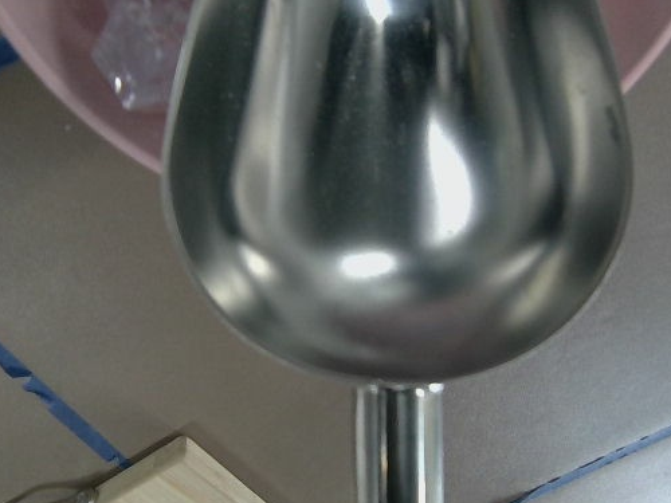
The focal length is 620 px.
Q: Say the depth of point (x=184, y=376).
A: Around 0.328 m.
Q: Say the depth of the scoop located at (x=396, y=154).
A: Around 0.115 m.
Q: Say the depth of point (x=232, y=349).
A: Around 0.325 m.
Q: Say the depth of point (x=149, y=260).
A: Around 0.291 m.
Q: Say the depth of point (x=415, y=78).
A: Around 0.116 m.
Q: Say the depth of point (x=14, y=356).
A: Around 0.304 m.
